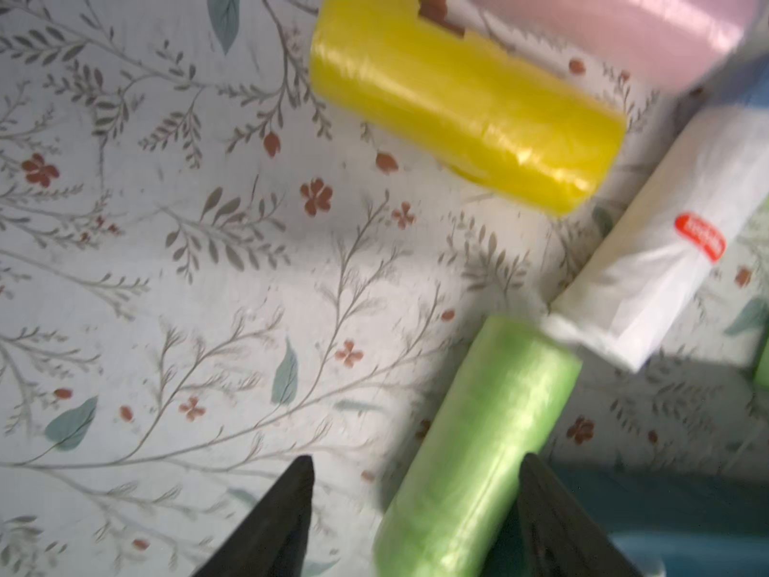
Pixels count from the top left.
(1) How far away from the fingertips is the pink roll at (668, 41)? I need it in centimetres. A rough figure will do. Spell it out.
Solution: Nineteen centimetres
